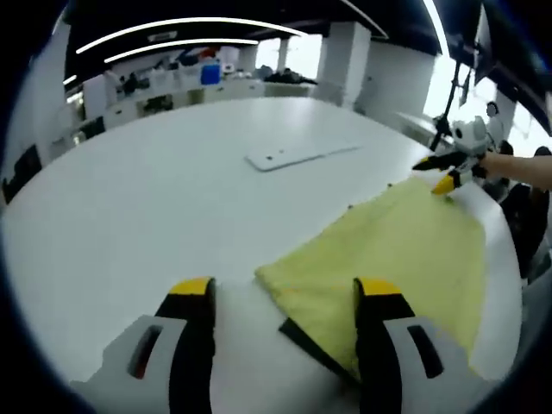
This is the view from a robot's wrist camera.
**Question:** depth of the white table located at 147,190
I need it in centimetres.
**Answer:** 19.6 cm.

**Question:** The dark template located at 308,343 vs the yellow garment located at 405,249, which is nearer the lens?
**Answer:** The dark template.

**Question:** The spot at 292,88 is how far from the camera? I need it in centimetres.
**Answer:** 213.4 cm.

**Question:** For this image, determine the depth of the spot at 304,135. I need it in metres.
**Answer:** 0.390 m.

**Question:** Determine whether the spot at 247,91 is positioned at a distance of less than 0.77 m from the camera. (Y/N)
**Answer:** N.

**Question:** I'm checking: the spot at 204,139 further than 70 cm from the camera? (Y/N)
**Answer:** N.

